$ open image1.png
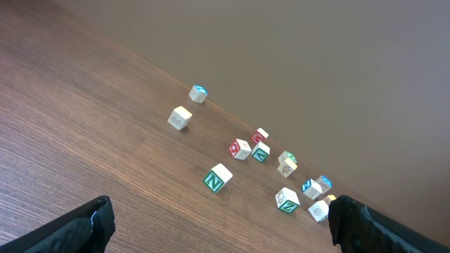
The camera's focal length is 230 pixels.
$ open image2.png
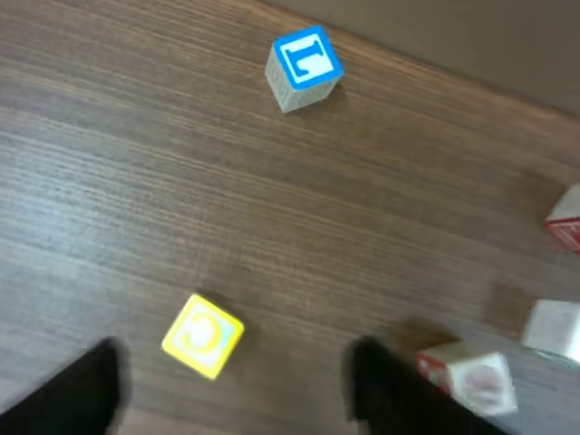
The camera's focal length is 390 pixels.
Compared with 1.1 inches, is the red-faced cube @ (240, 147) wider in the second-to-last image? yes
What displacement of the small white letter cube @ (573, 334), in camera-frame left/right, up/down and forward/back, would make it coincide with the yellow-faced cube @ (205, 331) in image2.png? left 7.5 inches, then up 0.3 inches, then back 0.7 inches
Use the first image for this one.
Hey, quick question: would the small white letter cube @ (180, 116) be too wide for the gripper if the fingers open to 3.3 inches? no
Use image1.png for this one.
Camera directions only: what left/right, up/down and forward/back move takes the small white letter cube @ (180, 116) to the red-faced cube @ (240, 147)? right 4.4 inches, then down 2.4 inches, then forward 1.4 inches
